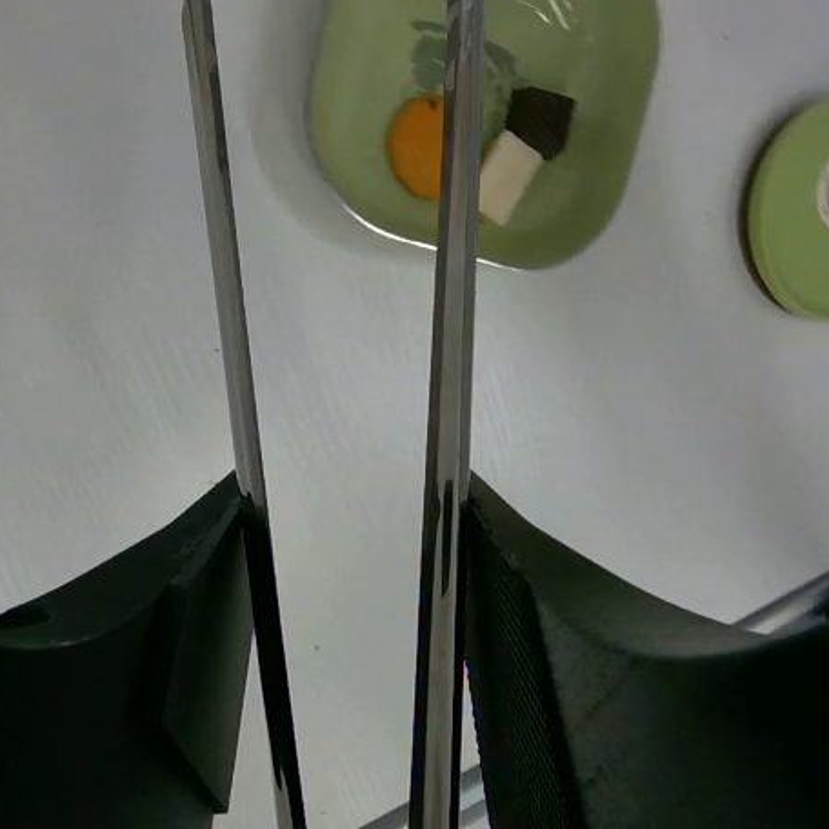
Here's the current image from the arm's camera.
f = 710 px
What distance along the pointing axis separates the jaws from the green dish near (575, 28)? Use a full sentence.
Measured along the approach axis, the fingertips are short of the green dish near (575, 28) by 23.8 cm.
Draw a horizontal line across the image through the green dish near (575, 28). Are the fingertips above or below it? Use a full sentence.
The fingertips appear below the green dish near (575, 28) in the image.
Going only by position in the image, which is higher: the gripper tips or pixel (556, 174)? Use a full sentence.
In the image, pixel (556, 174) appears higher than the gripper tips.
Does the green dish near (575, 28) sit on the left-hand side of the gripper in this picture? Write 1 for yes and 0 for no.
0
